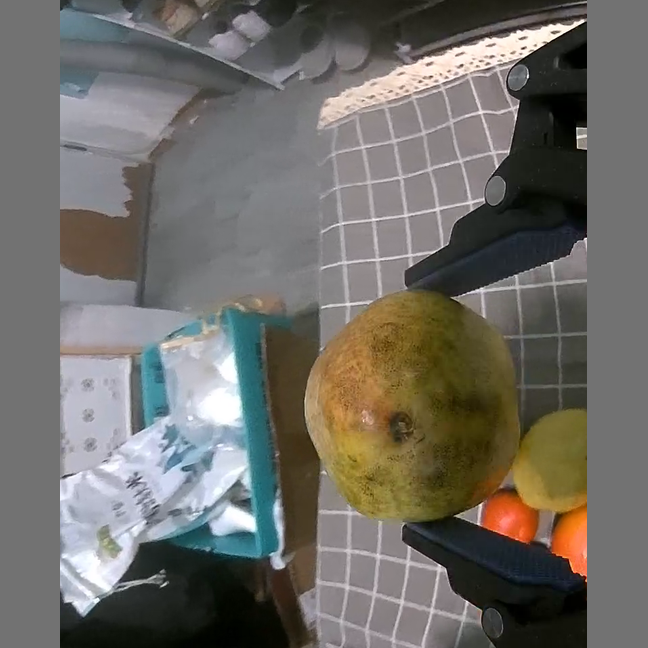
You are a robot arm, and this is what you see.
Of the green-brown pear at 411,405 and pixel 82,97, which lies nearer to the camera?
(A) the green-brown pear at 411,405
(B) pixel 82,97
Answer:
(A) the green-brown pear at 411,405
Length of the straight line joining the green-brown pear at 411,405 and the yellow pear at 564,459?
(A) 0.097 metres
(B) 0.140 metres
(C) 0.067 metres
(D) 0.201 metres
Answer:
(D) 0.201 metres
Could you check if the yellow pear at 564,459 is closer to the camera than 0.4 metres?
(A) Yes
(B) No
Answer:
(A) Yes
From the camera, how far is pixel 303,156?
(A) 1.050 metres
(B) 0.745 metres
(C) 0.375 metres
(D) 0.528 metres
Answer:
(A) 1.050 metres
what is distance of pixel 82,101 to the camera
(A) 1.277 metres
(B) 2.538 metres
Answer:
(A) 1.277 metres
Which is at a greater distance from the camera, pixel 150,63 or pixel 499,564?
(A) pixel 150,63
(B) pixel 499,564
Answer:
(A) pixel 150,63
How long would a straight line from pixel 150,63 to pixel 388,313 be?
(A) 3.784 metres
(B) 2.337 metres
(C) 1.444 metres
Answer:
(C) 1.444 metres
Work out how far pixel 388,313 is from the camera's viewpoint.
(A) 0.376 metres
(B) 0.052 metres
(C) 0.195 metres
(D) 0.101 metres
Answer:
(D) 0.101 metres
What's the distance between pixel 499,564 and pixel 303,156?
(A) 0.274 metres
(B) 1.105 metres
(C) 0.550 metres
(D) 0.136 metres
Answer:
(B) 1.105 metres
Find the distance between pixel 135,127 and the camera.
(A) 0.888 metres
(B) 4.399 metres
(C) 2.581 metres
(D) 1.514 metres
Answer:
(D) 1.514 metres
